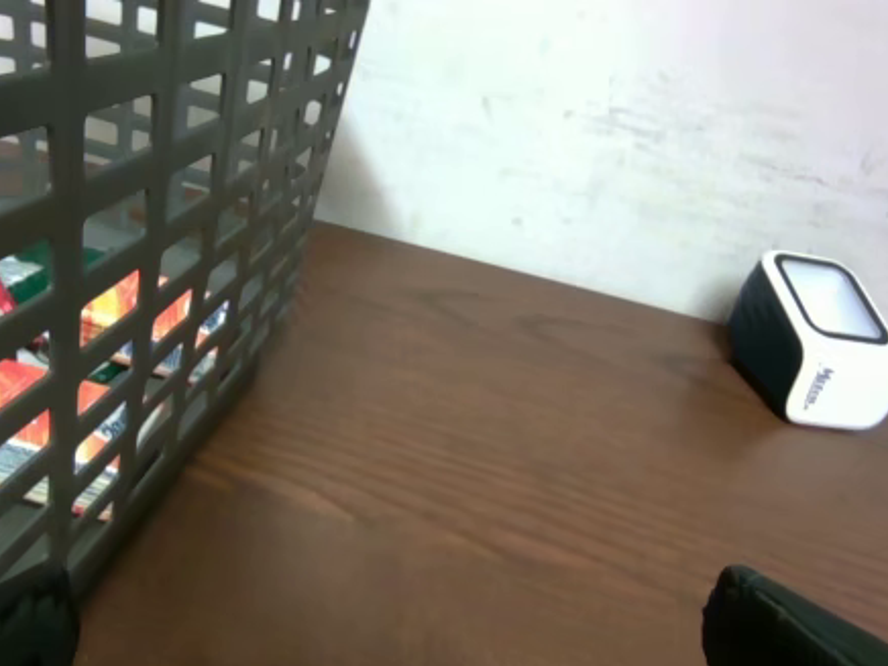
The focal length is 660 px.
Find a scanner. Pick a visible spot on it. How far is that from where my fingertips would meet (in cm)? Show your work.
Where the fingertips would meet: pixel (379, 601), depth: about 9.5 cm
Scanner: pixel (821, 341), depth: about 44.6 cm
Forward = object depth - fingertip depth = 44.6 - 9.5 = 35.1 cm
Right of the fingertips: about 29.7 cm
Down from the fingertips: about -5.1 cm
Straight-line distance = sqrt(forward^2 + right^2 + down^2) = sqrt(35.1^2 + 29.7^2 + (-5.1)^2) = 46.3 cm
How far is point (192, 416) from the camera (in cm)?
30.8
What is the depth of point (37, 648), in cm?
8.5
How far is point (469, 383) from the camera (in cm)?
43.3
